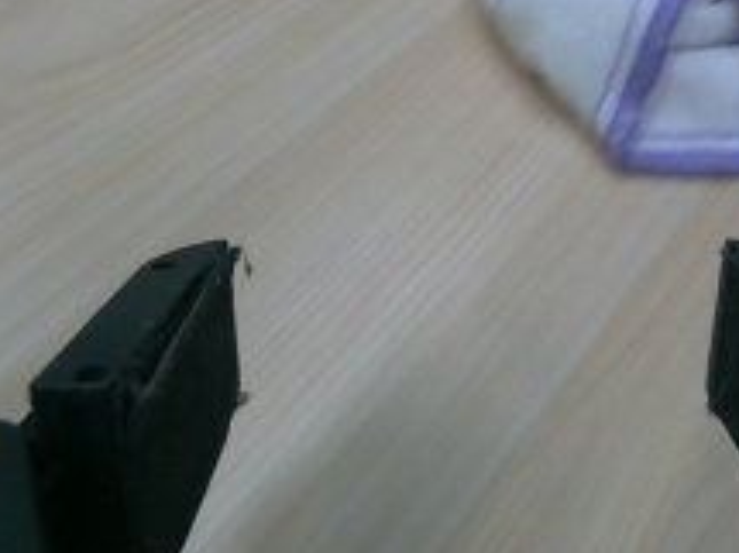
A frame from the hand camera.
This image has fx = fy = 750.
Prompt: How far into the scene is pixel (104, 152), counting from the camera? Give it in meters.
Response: I'd say 0.167 m.

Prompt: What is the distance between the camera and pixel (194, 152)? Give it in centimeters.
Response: Around 16.9 cm.

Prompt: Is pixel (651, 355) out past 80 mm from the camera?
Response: yes

